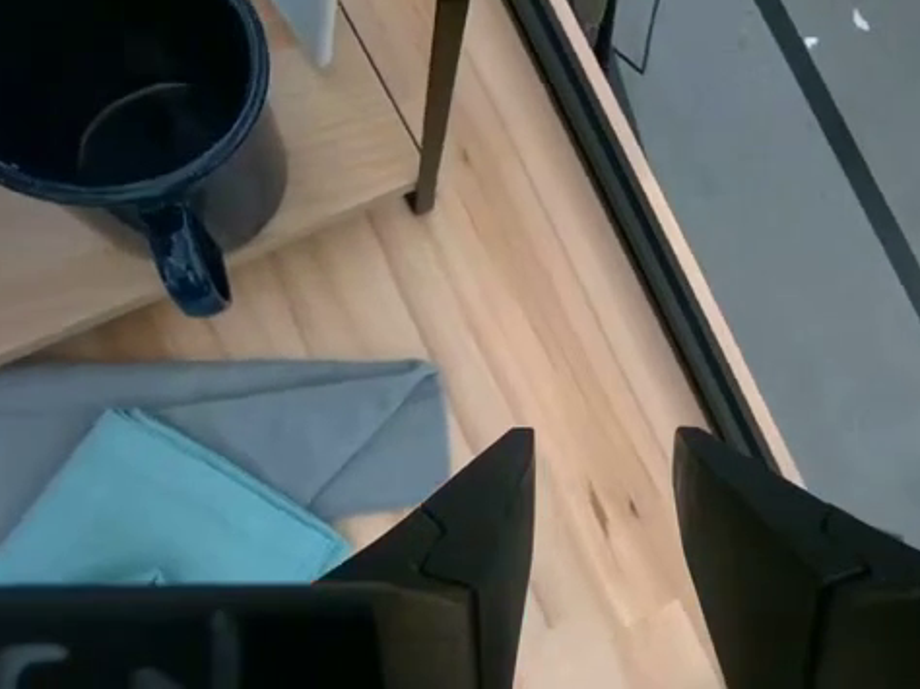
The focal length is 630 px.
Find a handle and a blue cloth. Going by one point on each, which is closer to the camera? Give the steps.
Handle: at (191, 262), depth ≈ 22.1 cm
Blue cloth: at (152, 515), depth ≈ 28.6 cm
Depths: 22.1 < 28.6
Closer to the camera: handle
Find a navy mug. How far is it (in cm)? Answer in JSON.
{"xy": [103, 84], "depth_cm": 26.8}
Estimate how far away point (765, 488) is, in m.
0.08
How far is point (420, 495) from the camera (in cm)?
33.0
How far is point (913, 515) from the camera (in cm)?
143.2
